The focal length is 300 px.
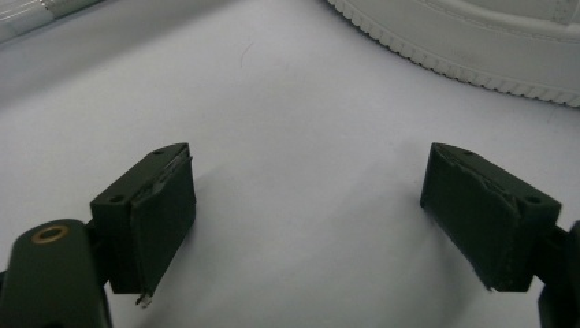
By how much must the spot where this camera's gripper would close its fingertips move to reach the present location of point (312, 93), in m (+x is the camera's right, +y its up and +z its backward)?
(0.000, 0.032, -0.013)

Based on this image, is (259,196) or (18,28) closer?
(259,196)

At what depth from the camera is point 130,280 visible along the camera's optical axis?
0.203ft

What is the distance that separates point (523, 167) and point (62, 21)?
211mm

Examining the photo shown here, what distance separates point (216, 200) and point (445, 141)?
9.0cm

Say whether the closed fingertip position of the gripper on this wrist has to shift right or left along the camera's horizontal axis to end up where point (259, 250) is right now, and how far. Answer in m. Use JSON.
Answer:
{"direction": "left", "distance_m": 0.020}

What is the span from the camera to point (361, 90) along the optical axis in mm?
126

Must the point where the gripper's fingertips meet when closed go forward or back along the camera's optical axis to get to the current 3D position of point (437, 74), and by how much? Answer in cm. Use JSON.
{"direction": "forward", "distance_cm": 1.9}

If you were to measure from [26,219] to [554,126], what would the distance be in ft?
0.660

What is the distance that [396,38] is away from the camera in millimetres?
131

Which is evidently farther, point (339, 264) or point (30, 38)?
point (30, 38)

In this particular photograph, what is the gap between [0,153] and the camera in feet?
0.365

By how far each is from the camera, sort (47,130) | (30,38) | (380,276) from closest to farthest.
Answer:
(380,276) → (47,130) → (30,38)

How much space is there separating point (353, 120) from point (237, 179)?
5.2cm

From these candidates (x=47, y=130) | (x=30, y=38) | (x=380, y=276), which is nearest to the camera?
(x=380, y=276)

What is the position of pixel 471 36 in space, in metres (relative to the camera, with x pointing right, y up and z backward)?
(0.071, 0.050, -0.115)

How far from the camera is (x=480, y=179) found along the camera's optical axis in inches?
2.62

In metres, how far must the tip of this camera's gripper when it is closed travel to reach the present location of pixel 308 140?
0.012

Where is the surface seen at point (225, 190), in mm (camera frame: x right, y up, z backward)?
(-23, -9, -106)

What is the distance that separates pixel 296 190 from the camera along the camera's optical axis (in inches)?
4.19

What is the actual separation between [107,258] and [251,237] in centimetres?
4.6

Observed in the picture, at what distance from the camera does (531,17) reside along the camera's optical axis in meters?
0.106

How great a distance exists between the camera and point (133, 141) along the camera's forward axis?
0.375 ft

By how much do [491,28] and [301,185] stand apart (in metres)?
0.092

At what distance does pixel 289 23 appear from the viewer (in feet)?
0.468

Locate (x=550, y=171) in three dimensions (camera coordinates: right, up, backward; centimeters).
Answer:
(9.8, -0.3, -11.1)

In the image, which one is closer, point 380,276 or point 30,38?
point 380,276
